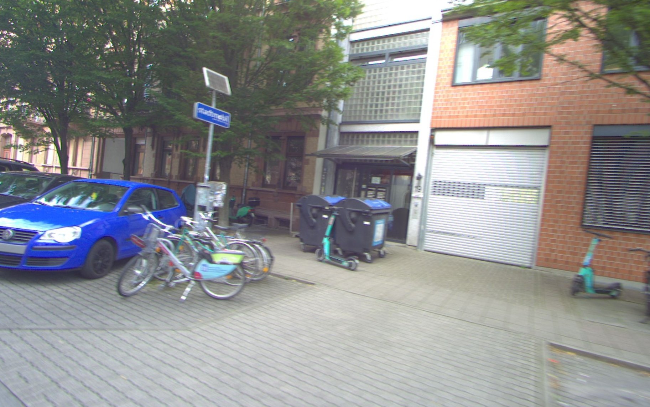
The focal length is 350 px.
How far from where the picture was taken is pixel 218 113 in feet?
23.5

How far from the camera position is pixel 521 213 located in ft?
32.5

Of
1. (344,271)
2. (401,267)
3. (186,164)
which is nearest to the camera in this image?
(344,271)

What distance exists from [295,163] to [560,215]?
1278 cm

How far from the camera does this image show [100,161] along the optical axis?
21.5 meters

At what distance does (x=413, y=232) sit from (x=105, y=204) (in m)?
8.42

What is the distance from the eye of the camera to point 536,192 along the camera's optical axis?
9757mm

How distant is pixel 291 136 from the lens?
46.3 feet

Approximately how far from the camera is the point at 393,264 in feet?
27.3

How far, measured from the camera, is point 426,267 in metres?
8.38

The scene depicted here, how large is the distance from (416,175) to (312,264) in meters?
5.30

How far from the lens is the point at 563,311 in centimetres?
566

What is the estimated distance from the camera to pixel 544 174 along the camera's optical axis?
9.72m

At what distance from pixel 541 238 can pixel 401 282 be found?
5.15 meters

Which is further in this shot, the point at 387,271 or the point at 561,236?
the point at 561,236

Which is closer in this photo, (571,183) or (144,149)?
(571,183)

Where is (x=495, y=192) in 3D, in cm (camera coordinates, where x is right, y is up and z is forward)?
(497, 31, 1028)

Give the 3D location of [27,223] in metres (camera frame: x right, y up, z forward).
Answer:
(-4.03, -0.26, 4.70)

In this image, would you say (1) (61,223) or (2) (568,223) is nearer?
(1) (61,223)

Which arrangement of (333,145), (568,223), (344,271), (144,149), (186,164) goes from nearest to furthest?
(344,271) < (568,223) < (333,145) < (186,164) < (144,149)

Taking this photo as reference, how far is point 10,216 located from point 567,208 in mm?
11588

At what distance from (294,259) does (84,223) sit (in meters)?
4.23

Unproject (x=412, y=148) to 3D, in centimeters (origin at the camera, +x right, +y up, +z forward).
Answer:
(281, 170, 1137)
